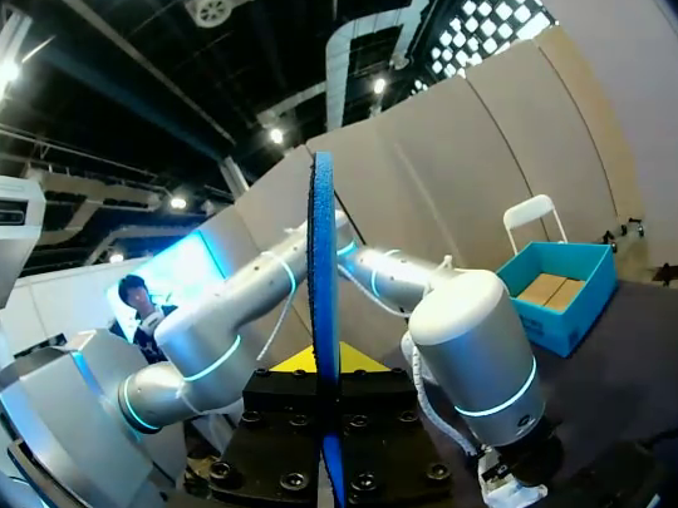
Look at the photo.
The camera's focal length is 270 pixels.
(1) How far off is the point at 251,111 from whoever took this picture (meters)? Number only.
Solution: 4.94
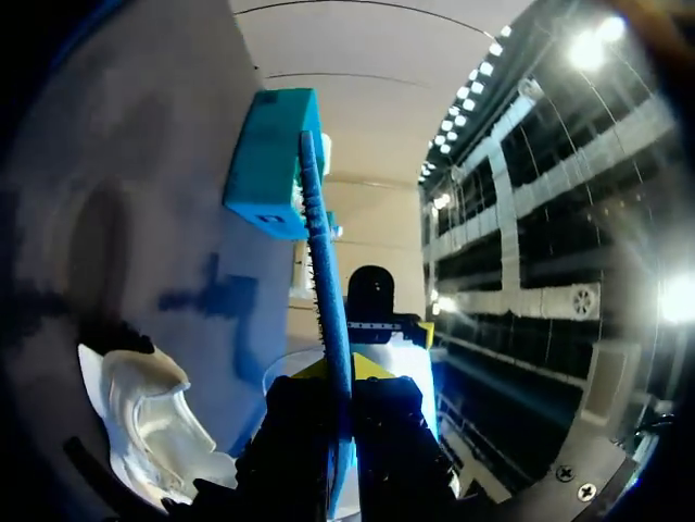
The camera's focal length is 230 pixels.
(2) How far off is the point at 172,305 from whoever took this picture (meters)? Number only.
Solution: 0.26
